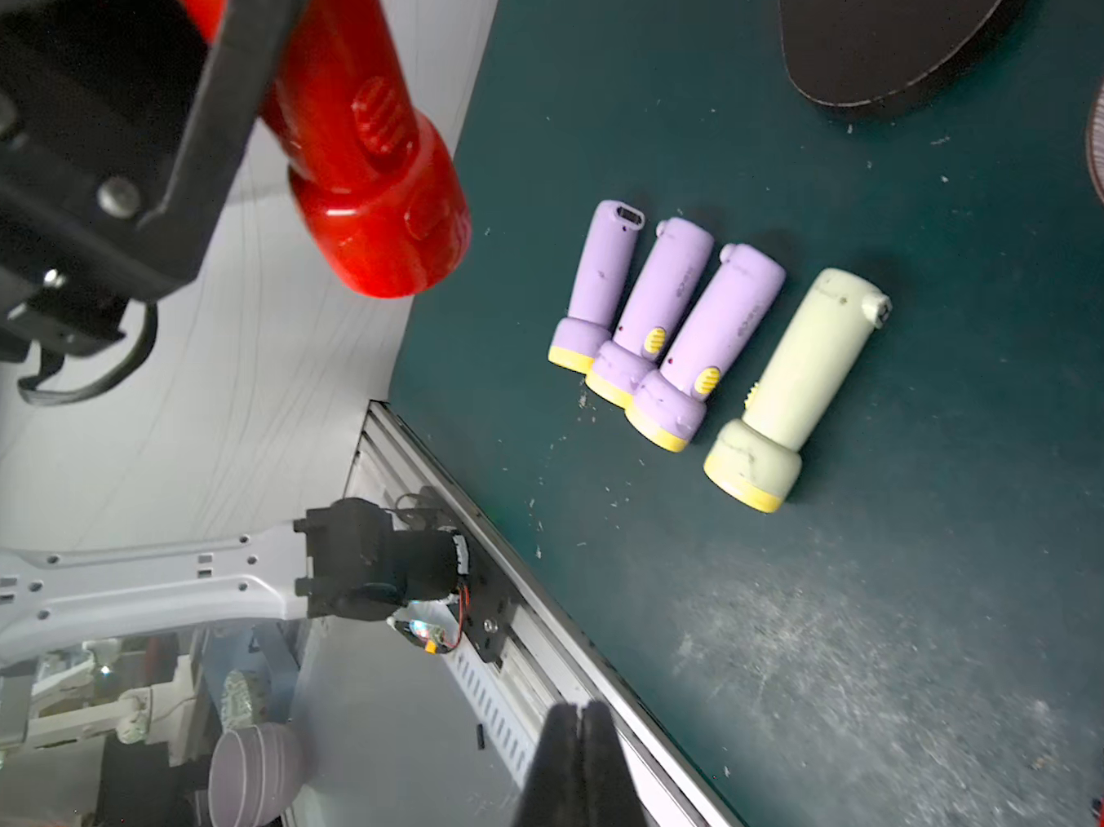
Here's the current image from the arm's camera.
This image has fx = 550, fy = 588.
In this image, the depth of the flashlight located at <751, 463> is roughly 28.5 cm.
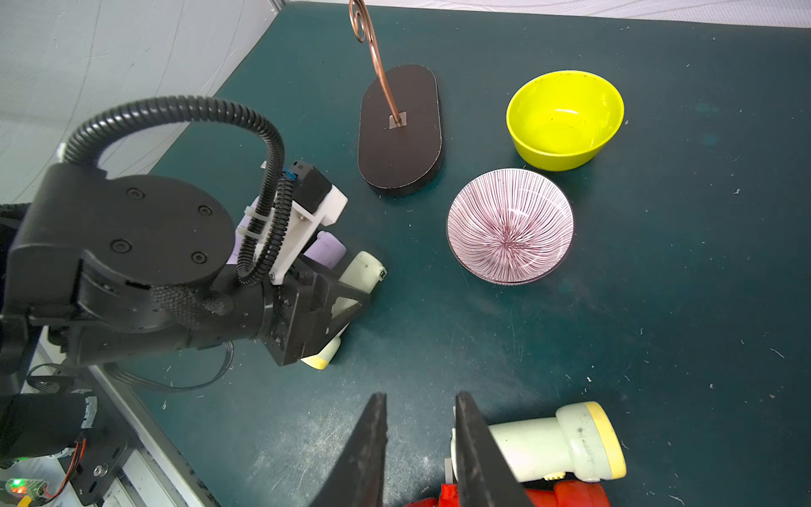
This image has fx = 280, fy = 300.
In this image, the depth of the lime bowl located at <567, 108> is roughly 35.5 cm.
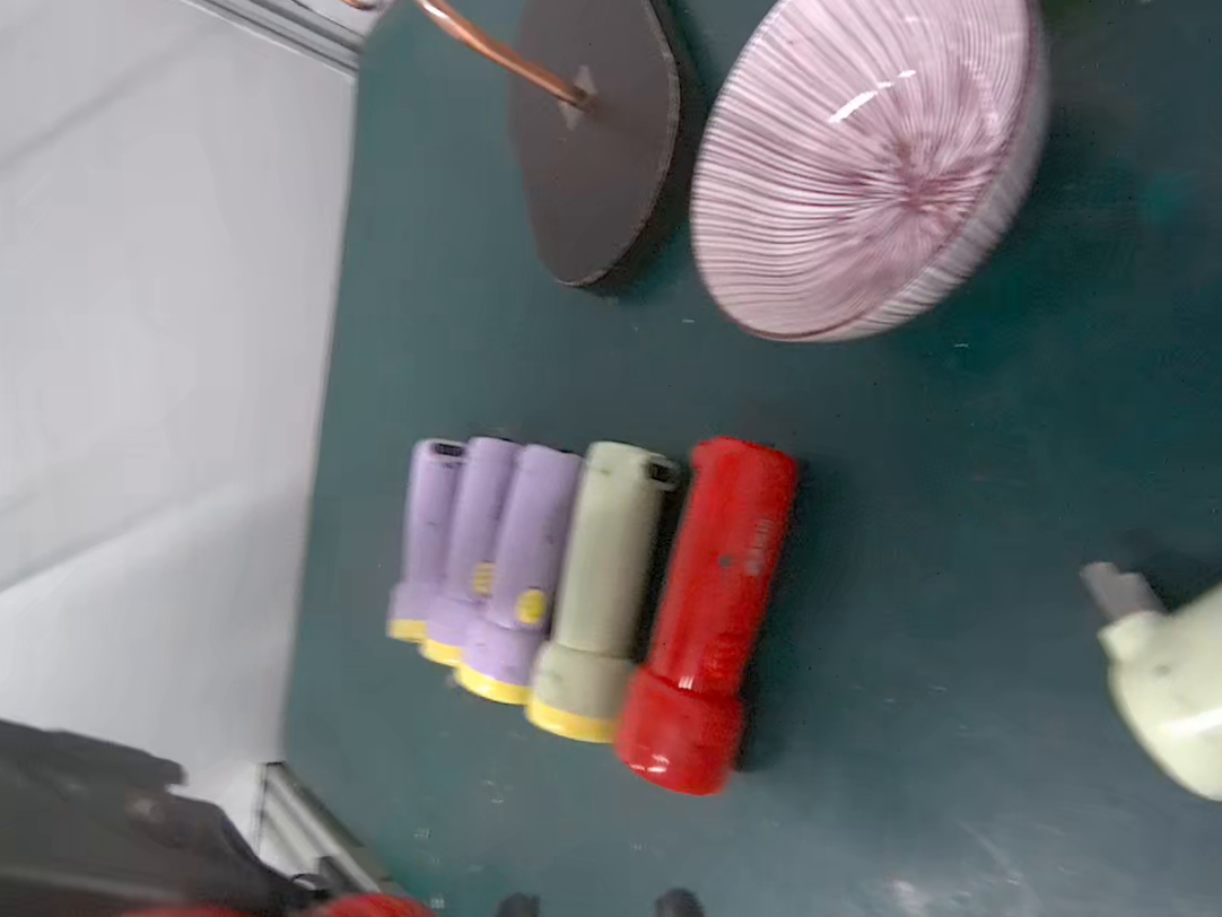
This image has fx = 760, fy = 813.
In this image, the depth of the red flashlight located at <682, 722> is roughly 27.7 cm.
